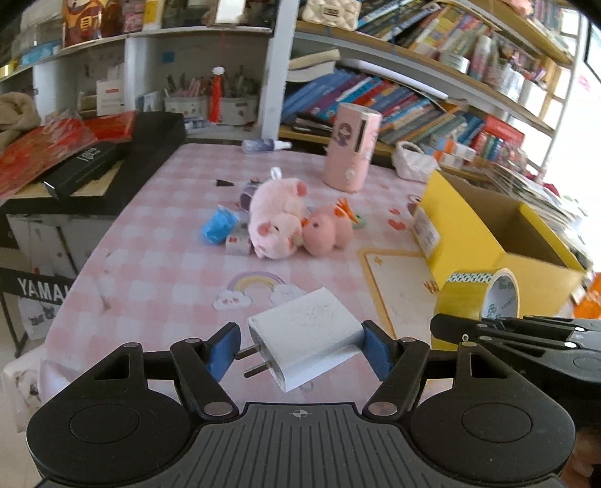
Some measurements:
is the white charger farther from the camera than the blue packet or closer? one word please
Answer:
Closer
On screen, must the white charger move down or up to reach the blue packet?
Answer:
Up
